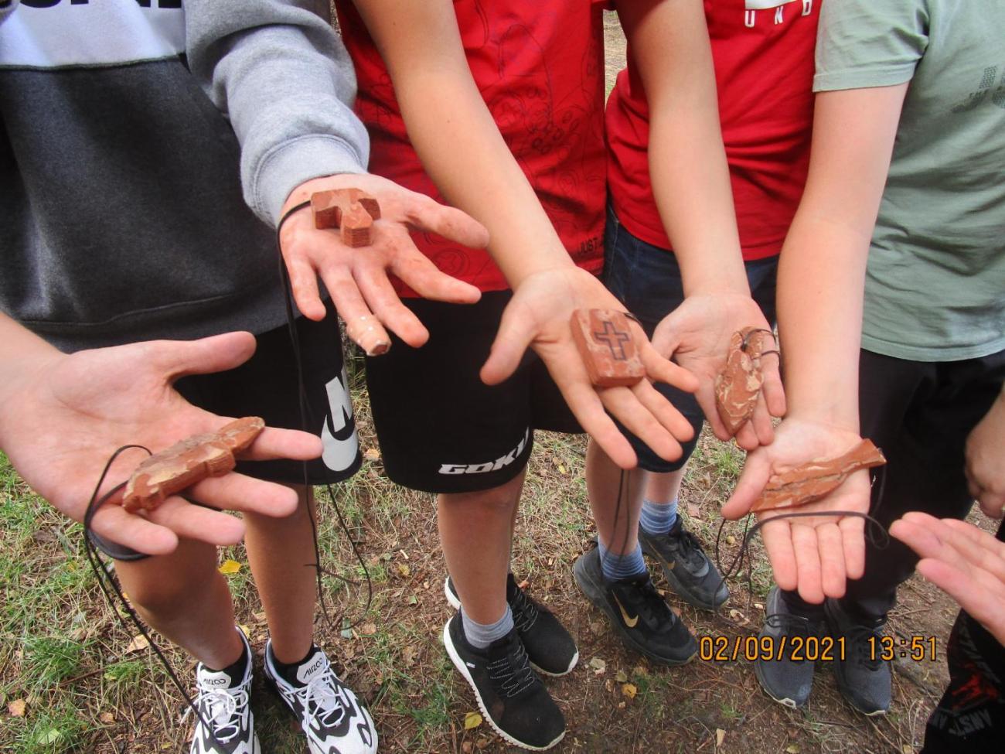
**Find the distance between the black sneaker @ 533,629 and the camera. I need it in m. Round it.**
around 1.3 m

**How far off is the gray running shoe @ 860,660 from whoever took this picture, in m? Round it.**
around 1.3 m

